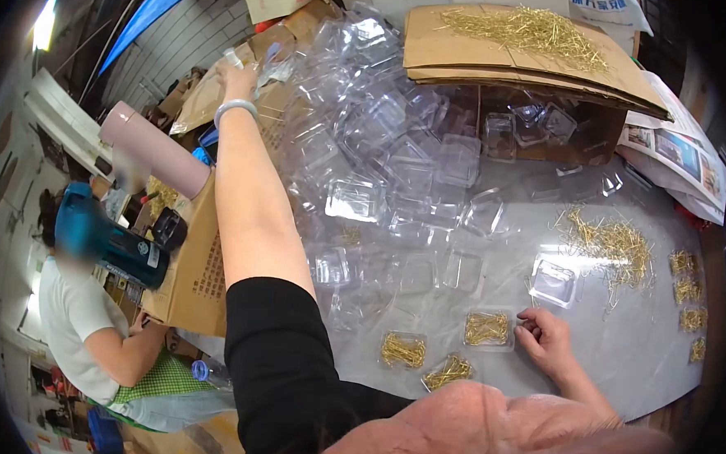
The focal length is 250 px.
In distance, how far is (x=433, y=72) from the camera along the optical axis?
12.29 inches

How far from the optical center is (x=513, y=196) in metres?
0.436

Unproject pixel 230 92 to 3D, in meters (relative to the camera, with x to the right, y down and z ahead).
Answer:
(-0.186, -0.194, 0.287)

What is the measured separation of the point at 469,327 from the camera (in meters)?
0.355

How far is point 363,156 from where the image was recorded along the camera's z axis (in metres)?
0.458

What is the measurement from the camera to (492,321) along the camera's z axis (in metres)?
0.346

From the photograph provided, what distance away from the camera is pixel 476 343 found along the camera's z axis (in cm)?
33.7

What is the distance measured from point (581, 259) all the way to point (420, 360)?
1.138 ft

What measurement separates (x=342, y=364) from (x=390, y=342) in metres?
0.094

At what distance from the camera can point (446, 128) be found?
47.0cm

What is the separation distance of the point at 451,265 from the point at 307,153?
0.332 metres

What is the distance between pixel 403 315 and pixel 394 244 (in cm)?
12.9

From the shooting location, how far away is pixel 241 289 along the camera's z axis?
0.178 m

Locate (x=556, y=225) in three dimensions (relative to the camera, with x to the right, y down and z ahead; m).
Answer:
(0.368, -0.009, 0.377)

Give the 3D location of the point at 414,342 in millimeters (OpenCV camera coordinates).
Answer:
(84, 184, 371)

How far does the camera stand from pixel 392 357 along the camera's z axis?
0.373m

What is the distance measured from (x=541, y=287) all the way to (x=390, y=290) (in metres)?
0.270
